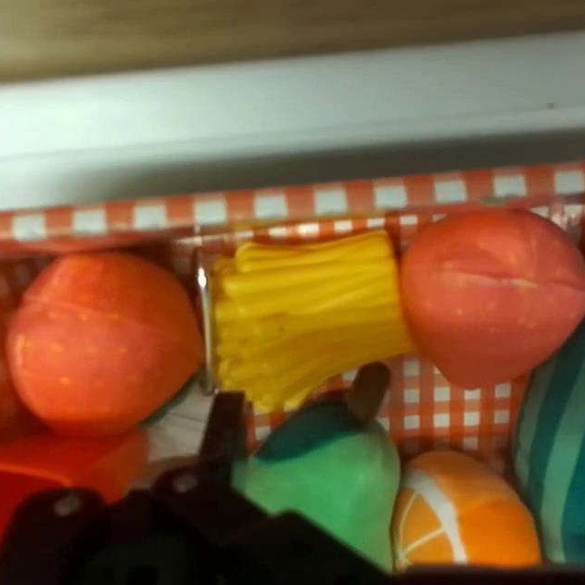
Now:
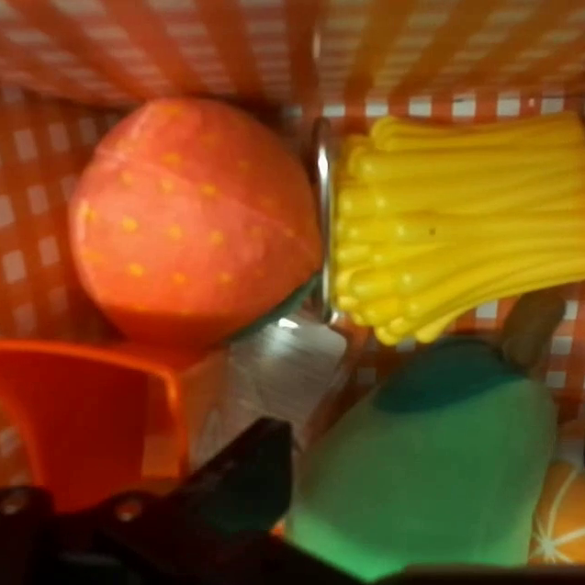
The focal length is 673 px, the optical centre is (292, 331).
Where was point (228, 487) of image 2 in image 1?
on the gripper
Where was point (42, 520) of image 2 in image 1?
on the gripper
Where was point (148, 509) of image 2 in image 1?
on the gripper
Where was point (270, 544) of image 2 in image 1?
on the gripper
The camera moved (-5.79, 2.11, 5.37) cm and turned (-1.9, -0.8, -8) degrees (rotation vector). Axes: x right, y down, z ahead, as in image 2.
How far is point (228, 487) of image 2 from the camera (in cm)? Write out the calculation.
Same point in image 1: it moves with the camera, so can't triangulate
Depth ≈ 11.7 cm
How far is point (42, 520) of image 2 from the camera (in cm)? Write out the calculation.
Same point in image 1: it moves with the camera, so can't triangulate
Depth ≈ 10.5 cm
